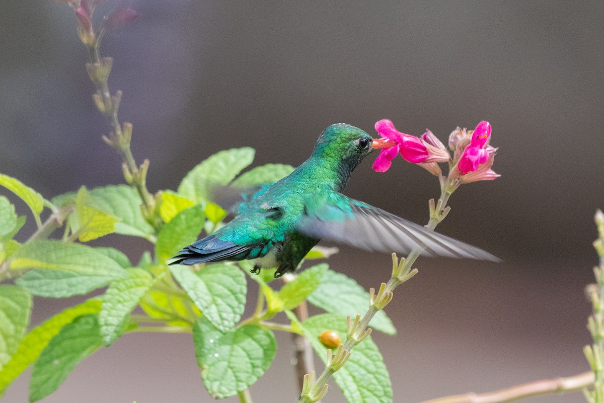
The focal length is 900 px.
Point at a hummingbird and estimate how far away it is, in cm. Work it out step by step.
Position in the image: (317, 215)
Endpoints: (174, 256), (493, 256)
Span in pixels = 493 - 174 = 319 px
Actual span: about 7.8 cm
Distance from the camera = focal length * actual span / span in pixels = 900 * 7.8 / 319 = 22.0 cm
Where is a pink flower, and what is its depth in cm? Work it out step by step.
Position in the image: (405, 147)
Endpoints: (373, 142), (448, 153)
Span in pixels = sqrt((448 - 373)^2 + (153 - 142)^2) = 76 px
Actual span: about 1.8 cm
Distance from the camera = focal length * actual span / span in pixels = 900 * 1.8 / 76 = 21.3 cm
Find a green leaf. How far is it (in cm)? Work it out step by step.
Position in the image: (64, 259)
Endpoints: (15, 252), (123, 269)
Span in pixels = sqrt((123 - 15)^2 + (269 - 252)^2) = 109 px
Actual span: about 2.7 cm
Distance from the camera = focal length * actual span / span in pixels = 900 * 2.7 / 109 = 22.3 cm
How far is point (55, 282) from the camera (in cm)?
23.6
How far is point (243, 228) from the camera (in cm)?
21.9
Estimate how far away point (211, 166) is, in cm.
28.4
